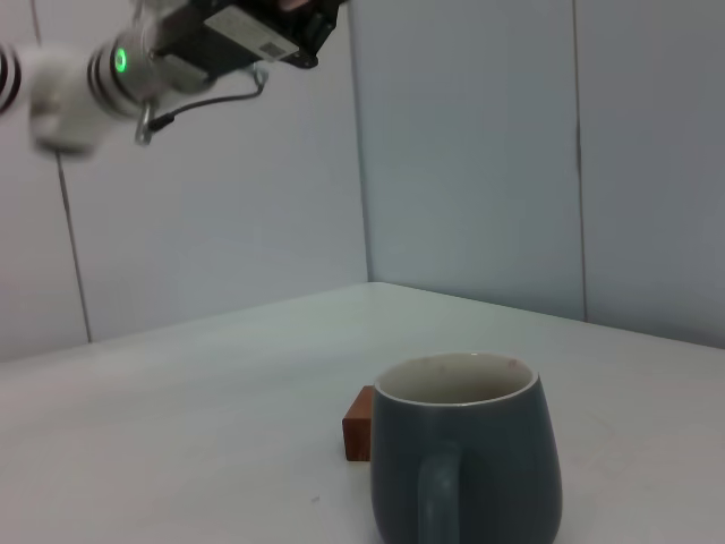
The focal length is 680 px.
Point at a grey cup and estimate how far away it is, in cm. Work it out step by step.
Location: (467, 455)
Endpoints: (370, 448), (555, 448)
Span in the image = 555 - 370 = 185 px
Real span ≈ 8.6 cm
Depth = focal length * real span / span in the image = 680 * 8.6 / 185 = 31.6 cm
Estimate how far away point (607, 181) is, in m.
0.71
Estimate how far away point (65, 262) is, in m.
0.81
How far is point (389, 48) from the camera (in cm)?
93.2
